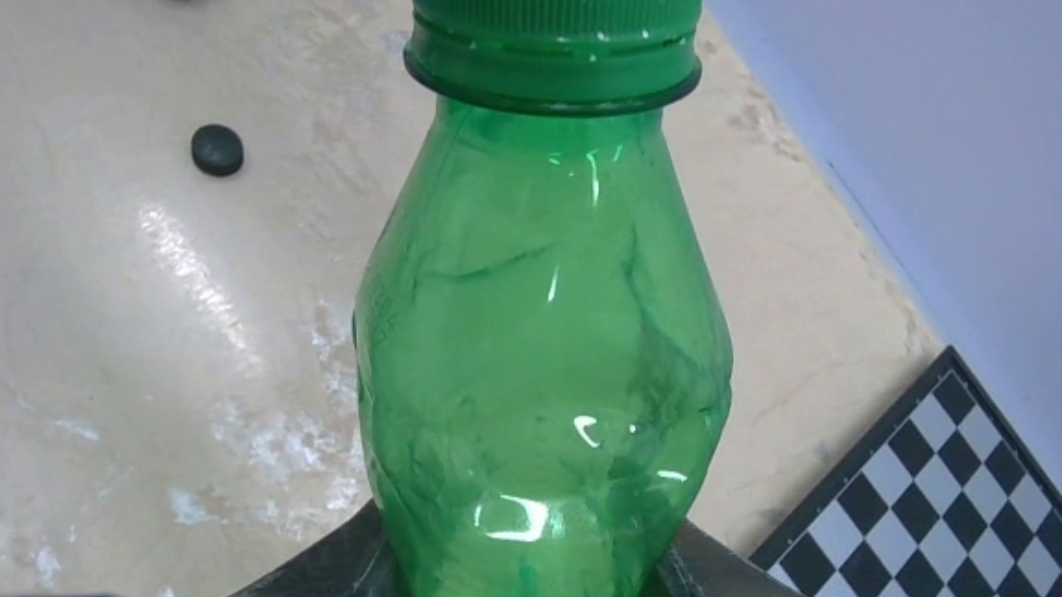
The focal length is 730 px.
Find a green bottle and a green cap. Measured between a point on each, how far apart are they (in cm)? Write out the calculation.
Green bottle: at (545, 352), depth ≈ 8.5 cm
Green cap: at (532, 24), depth ≈ 6.9 cm
Offset in the image plane ≈ 3.0 cm
Depth offset = 8.5 - 6.9 = 1.6 cm
Distance = √(offset in the image plane² + depth offset²) = √(3.0² + 1.6²) = 3.4 cm
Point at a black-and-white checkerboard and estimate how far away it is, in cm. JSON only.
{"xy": [939, 520], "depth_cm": 54.7}
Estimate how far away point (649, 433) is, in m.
0.091
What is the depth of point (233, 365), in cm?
41.9
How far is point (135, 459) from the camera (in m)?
0.389
